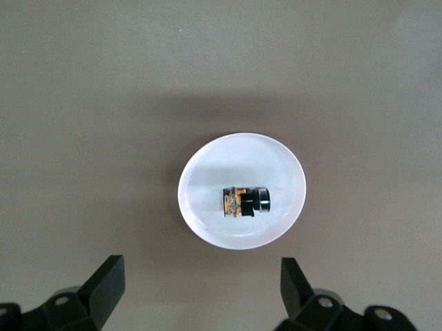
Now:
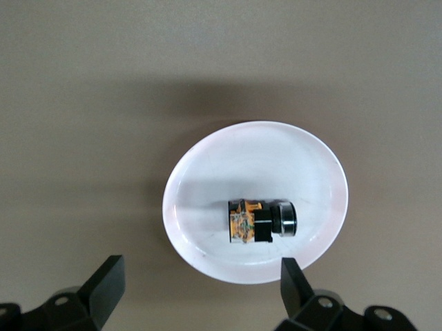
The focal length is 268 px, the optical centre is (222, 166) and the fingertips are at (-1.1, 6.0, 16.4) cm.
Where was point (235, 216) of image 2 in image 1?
[228, 198]
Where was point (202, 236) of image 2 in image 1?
[205, 215]
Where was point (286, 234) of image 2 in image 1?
[263, 211]
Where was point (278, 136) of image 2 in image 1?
[257, 143]
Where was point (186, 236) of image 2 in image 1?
[194, 214]
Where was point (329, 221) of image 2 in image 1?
[295, 203]
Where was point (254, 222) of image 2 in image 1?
[241, 201]
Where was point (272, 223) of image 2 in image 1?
[253, 202]
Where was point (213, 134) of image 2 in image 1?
[211, 142]
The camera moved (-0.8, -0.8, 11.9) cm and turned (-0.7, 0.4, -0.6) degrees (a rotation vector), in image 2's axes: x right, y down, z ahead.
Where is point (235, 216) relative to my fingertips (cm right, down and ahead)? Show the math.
In image 1: (228, 198)
Lens distortion: small
Without the rotation = (228, 198) rotated by (0.7, -0.4, 0.6) degrees = (226, 195)
Disparity in y = 195 − 216 = -21 px
Pixels from centre = 195 − 166 = 29 px
Depth = (focal length × move down − pixels from centre × move ahead) ÷ disparity = (268 × (-0.8) − 29 × 11.9) ÷ (-21) = (-214.4 − 345.1) ÷ (-21) = -559.5 ÷ (-21) = 26.6 cm
Right of the camera = (x − centre x) × depth ÷ focal length = (235 − 222) × 26.6 ÷ 268 = 1.3 cm
Down from the camera = (y − centre y) × depth ÷ focal length = (216 − 166) × 26.6 ÷ 268 = 5.0 cm
Offset = (right, down, depth) − fingertips = (1.3, 5.0, 26.6) − (-1.1, 6.0, 16.4) = (2.4, -1.0, 10.2) cm
Between the fingers? no
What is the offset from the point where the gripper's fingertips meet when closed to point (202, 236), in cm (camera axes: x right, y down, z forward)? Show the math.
In image 1: (205, 215)
Lens distortion: small
Without the rotation = (205, 215) rotated by (0.7, -0.4, 0.6) degrees = (203, 211)
Disparity in y = 211 − 236 = -25 px
Pixels from centre = 211 − 166 = 45 px
Depth = (focal length × move down − pixels from centre × move ahead) ÷ disparity = (268 × (-0.8) − 45 × 11.9) ÷ (-25) = (-214.4 − 535.5) ÷ (-25) = -749.9 ÷ (-25) = 30.0 cm
Right of the camera = (x − centre x) × depth ÷ focal length = (202 − 222) × 30.0 ÷ 268 = -2.2 cm
Down from the camera = (y − centre y) × depth ÷ focal length = (236 − 166) × 30.0 ÷ 268 = 7.8 cm
Offset = (right, down, depth) − fingertips = (-2.2, 7.8, 30.0) − (-1.1, 6.0, 16.4) = (-1.1, 1.8, 13.6) cm
Between the fingers? no
